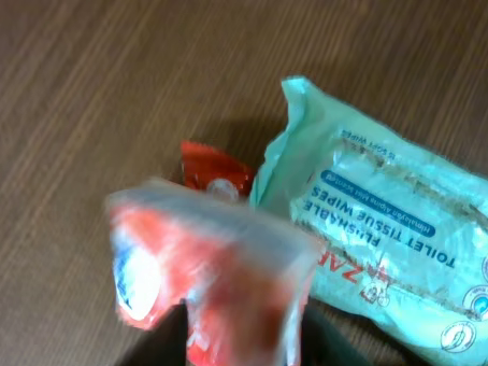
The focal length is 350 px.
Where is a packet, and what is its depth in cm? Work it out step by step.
Position in the image: (434, 236)
Edge pixels: (354, 312), (434, 154)
Size in pixels = √((434 - 354)² + (312 - 154)²) = 177 px
Actual size ≈ 6.6 cm
Distance from the camera = focal length · actual size / size in pixels = 350 · 6.6 / 177 = 13.1 cm
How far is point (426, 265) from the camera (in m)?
0.126
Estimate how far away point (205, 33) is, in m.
0.176
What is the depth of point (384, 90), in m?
0.169
